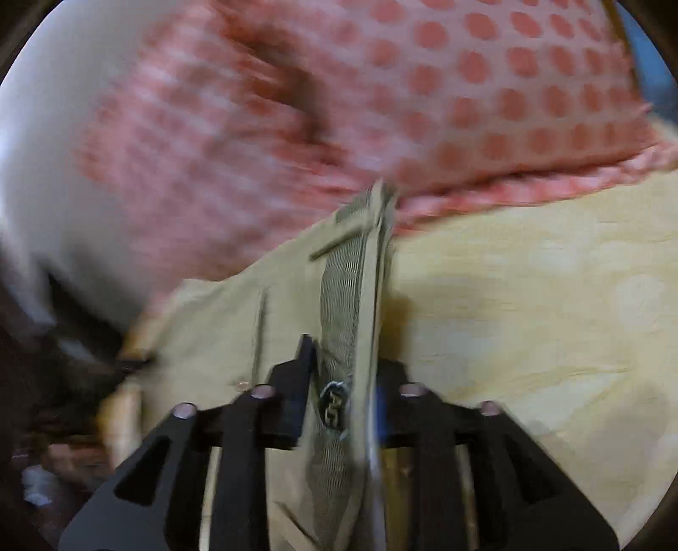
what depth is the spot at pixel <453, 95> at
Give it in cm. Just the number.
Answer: 17.7
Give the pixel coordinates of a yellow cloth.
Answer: <530, 318>
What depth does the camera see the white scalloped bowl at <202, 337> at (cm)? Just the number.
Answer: No white scalloped bowl visible
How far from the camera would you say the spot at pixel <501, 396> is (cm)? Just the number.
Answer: 12.2
